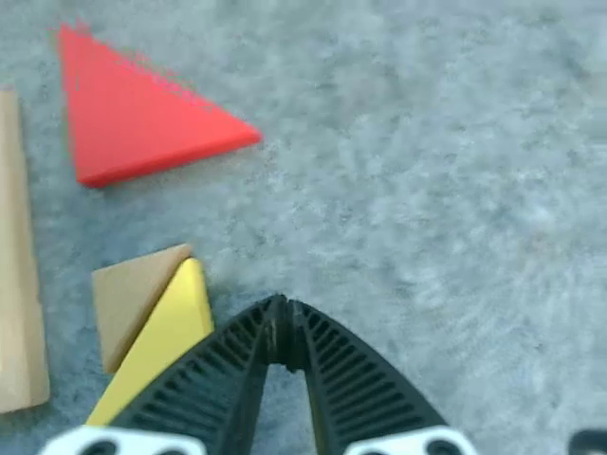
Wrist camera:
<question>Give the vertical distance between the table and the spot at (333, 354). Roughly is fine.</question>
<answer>35 mm</answer>
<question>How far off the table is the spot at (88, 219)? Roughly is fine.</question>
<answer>0 mm</answer>
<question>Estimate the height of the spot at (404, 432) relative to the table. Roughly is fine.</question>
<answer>53 mm</answer>
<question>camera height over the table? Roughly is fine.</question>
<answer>140 mm</answer>
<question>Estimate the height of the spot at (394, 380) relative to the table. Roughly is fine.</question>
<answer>42 mm</answer>
